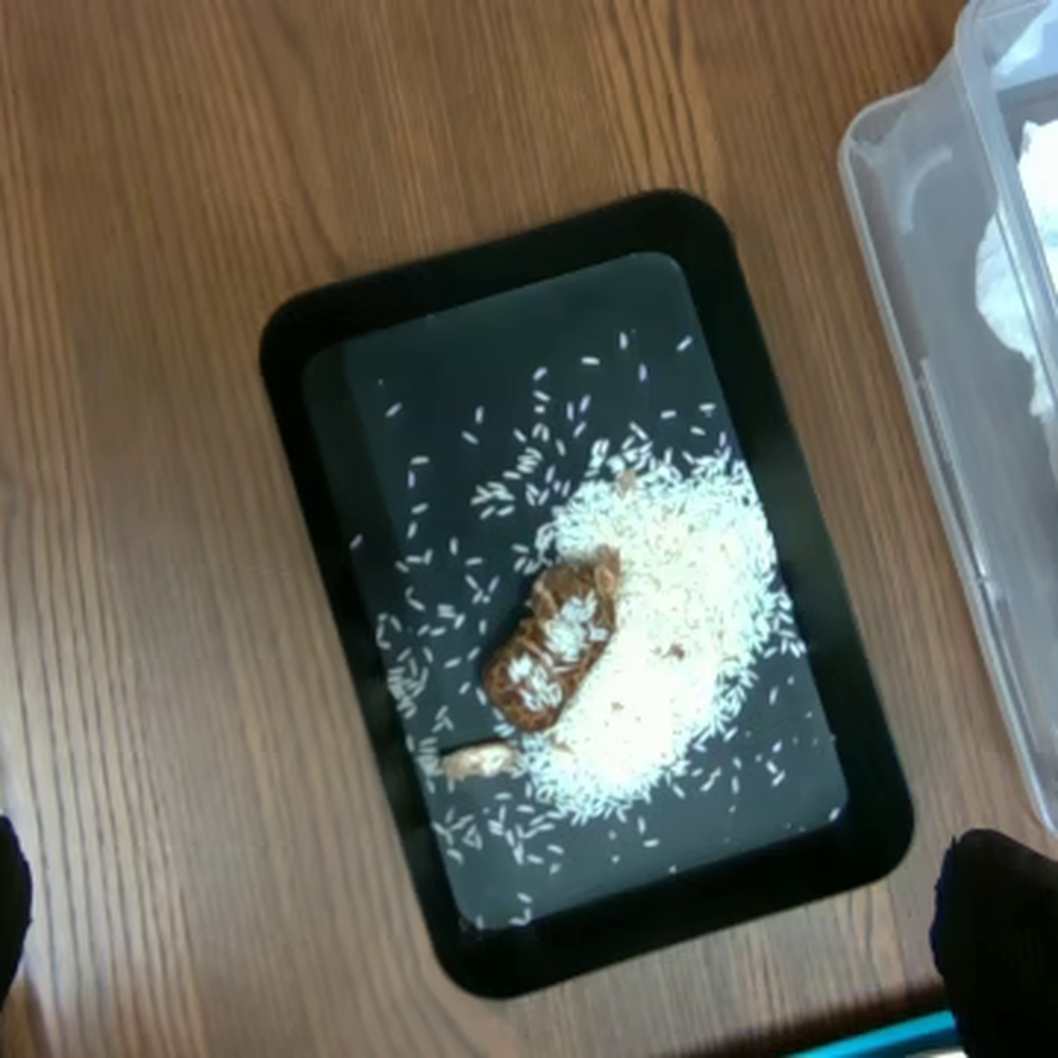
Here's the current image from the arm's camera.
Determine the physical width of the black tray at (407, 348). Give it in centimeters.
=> 19.9 cm.
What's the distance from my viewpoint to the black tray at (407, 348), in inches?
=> 15.6 in.
